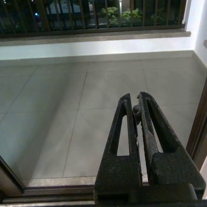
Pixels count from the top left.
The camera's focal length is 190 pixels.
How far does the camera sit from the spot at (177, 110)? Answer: 1.42 metres
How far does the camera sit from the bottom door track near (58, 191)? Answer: 1.02 metres
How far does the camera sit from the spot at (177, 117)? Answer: 1.37 metres
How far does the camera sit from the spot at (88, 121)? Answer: 1.45 metres
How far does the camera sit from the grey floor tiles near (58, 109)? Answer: 1.59 metres
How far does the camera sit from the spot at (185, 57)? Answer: 2.01 metres
